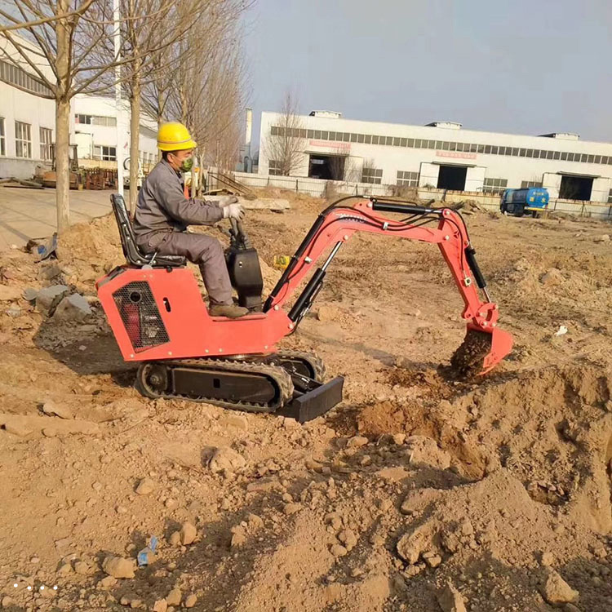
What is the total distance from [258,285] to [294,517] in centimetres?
234

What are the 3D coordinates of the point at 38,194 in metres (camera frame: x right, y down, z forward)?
(-11.59, -4.83, 24.08)

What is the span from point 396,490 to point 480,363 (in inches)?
107

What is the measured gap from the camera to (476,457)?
4.34 metres

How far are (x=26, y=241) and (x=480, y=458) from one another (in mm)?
10338

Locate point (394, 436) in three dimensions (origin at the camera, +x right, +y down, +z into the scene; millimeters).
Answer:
(697, 1031, 4371)

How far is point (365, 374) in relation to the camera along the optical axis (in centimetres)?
630

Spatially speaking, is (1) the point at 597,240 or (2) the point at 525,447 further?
(1) the point at 597,240

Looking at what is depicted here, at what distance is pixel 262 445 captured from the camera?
4441mm

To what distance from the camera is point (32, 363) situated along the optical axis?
597 centimetres

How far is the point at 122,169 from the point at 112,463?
35.6 feet

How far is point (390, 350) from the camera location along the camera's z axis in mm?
7258

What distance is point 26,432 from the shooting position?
13.5 feet

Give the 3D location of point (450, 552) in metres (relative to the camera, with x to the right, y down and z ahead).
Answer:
(0.78, 1.33, 3.01)

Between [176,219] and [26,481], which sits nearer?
[26,481]

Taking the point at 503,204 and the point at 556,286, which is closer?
the point at 556,286

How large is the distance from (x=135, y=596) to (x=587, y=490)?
3025 mm

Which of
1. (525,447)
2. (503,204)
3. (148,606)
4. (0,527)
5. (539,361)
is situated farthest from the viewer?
(503,204)

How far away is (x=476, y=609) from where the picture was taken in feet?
8.52

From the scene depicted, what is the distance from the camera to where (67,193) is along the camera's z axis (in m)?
10.4

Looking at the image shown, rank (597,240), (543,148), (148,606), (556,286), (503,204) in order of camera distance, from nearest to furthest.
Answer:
(148,606), (556,286), (597,240), (503,204), (543,148)

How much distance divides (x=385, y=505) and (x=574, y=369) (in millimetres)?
2688

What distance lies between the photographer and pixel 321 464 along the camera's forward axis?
4.14m
